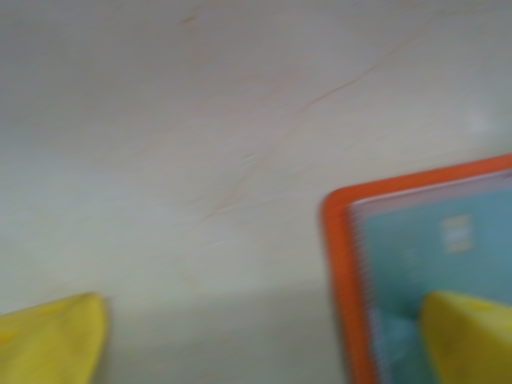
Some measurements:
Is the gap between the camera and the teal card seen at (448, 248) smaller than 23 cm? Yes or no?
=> yes
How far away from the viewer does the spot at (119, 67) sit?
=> 9.4 cm
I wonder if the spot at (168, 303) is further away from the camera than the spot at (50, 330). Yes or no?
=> yes
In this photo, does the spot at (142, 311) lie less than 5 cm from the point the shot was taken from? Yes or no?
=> no
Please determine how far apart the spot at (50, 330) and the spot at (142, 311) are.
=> 2.9 cm
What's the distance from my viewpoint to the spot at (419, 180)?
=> 9.9 cm
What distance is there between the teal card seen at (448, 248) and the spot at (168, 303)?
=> 9.0 cm
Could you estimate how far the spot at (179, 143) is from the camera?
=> 9.6 cm
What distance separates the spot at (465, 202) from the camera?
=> 9.9 cm
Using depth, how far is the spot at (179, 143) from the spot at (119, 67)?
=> 2.9 cm
